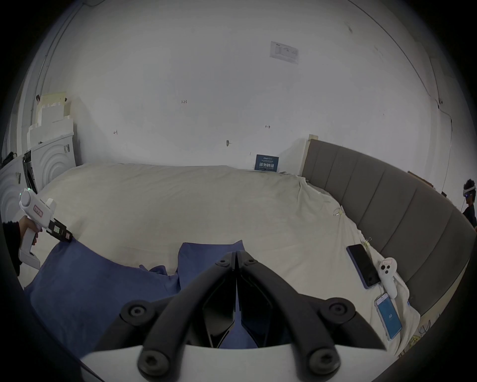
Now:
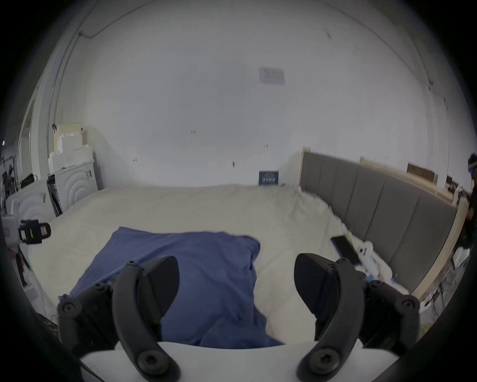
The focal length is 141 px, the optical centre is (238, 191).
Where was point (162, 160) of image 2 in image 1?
[144, 133]
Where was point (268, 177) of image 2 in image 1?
[267, 163]
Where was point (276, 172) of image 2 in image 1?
[276, 158]
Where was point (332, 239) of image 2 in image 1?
[348, 248]
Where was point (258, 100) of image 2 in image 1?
[265, 74]
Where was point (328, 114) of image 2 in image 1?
[339, 104]
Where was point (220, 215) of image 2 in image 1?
[207, 205]
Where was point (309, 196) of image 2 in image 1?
[315, 190]
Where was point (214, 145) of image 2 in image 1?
[207, 119]
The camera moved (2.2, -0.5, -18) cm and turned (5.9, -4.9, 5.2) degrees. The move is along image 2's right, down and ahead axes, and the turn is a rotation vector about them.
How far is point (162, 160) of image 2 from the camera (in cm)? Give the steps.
In image 1: (144, 133)
Lens distortion: too large to triangulate
Depth by eye ~ 114.9 cm
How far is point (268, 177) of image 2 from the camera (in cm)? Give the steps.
In image 1: (267, 163)
Lens distortion: small
Without the rotation = (267, 163) rotated by (-5.9, 4.9, -5.2) degrees = (277, 174)
Shift in x = 277 - 268 = 9 px, too small to triangulate
Depth by eye ~ 123.1 cm
